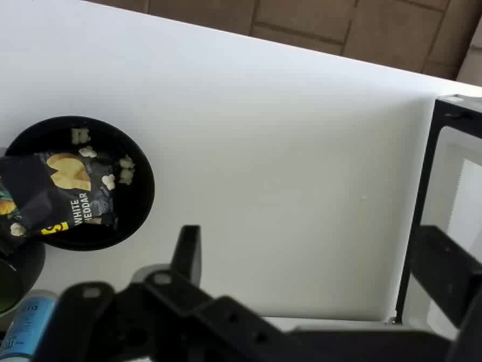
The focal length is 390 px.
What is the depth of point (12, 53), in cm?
46.2
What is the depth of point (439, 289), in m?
0.139
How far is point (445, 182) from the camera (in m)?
0.576
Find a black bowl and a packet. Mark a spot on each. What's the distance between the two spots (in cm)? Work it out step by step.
Black bowl: pixel (45, 136), depth ~ 46.6 cm
Packet: pixel (41, 193), depth ~ 44.9 cm
Offset across the image ~ 6.7 cm
Depth offset = 46.6 - 44.9 = 1.7 cm
Straight-line distance = sqrt(offset across the image**2 + depth offset**2) = sqrt(6.7**2 + 1.7**2) = 6.9 cm
